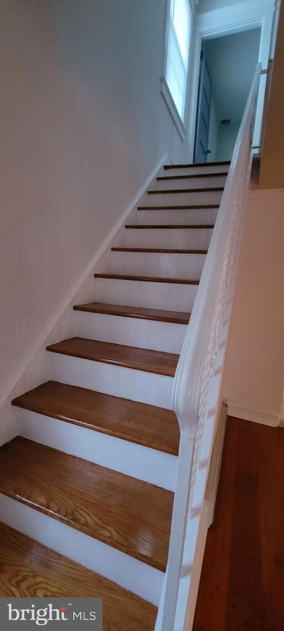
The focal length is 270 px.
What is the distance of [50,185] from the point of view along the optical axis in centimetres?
131

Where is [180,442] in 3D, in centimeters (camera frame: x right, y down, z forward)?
(7, 24, 52)

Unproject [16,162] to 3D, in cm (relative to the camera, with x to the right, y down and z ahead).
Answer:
(-50, -61, 110)

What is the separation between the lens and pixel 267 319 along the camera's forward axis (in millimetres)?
2289

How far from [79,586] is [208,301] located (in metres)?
0.92

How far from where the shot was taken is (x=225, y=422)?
2.28m

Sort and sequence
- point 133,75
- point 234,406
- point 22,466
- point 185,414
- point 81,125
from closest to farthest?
point 185,414, point 22,466, point 81,125, point 133,75, point 234,406

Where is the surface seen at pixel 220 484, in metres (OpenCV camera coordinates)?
(0.46, 0.98, 1.59)

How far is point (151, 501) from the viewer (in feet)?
2.98

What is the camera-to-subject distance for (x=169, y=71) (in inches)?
110

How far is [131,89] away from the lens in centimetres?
204

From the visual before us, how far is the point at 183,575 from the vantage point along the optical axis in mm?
717

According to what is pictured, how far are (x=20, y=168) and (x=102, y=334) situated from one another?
857mm

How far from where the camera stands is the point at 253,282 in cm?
229

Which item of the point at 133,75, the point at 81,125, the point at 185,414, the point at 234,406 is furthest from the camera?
the point at 234,406

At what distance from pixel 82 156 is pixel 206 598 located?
82.8 inches

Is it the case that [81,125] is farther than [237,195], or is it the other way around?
[81,125]

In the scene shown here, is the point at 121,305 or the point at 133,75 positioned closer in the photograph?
the point at 121,305

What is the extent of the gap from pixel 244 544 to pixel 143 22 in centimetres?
343

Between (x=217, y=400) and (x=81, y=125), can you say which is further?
(x=81, y=125)

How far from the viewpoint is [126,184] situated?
2.12m

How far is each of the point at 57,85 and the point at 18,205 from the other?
656 millimetres

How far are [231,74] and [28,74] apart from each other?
4900 mm
